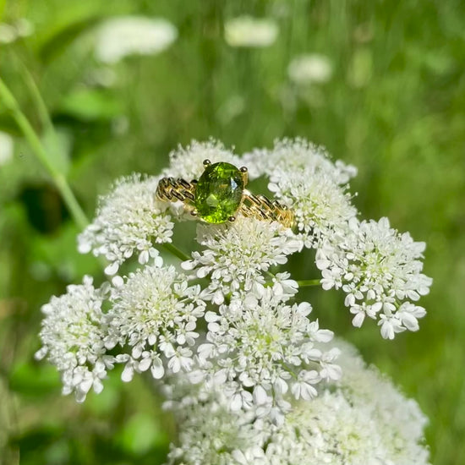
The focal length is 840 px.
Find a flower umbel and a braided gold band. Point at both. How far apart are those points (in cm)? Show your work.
Flower umbel: at (265, 350), depth ≈ 11.2 cm
Braided gold band: at (244, 208), depth ≈ 12.5 cm
Offset across the image ≈ 1.9 cm
Depth offset = 12.5 - 11.2 = 1.3 cm
Total distance = √(offset across the image² + depth offset²) = √(1.9² + 1.3²) = 2.3 cm
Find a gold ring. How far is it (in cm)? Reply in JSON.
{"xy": [222, 195], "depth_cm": 12.1}
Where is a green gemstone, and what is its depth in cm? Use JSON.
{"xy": [219, 192], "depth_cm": 12.1}
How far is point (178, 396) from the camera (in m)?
0.128
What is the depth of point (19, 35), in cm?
17.4
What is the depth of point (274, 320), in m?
0.113
